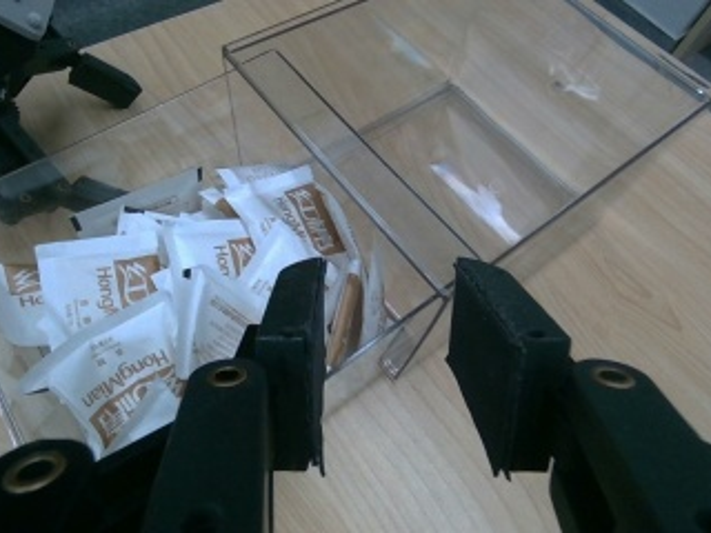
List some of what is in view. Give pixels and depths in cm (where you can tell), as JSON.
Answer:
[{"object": "box", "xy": [498, 209], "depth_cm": 33.0}, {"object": "sachets", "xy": [134, 289]}]

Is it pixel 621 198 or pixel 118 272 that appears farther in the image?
pixel 621 198

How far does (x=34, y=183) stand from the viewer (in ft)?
0.66

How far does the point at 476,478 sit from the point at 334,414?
8.0 centimetres

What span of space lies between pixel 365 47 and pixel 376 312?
0.519 feet

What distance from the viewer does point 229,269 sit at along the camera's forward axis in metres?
0.22

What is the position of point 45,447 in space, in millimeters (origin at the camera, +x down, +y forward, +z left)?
(22, 58, 38)

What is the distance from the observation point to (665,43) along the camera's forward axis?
1313 millimetres

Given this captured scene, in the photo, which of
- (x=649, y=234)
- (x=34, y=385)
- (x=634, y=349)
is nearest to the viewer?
(x=34, y=385)

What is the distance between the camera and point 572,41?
283 mm

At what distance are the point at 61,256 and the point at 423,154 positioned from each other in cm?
23.7

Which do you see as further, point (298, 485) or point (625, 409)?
point (298, 485)

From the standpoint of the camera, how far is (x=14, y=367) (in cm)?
17.7

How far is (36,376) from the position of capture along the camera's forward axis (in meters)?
0.17

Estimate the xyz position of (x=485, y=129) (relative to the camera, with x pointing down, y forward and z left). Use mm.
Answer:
(-102, 362, -97)

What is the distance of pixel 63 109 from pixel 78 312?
204mm

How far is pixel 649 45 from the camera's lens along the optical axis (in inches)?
10.15

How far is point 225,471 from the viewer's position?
52 millimetres
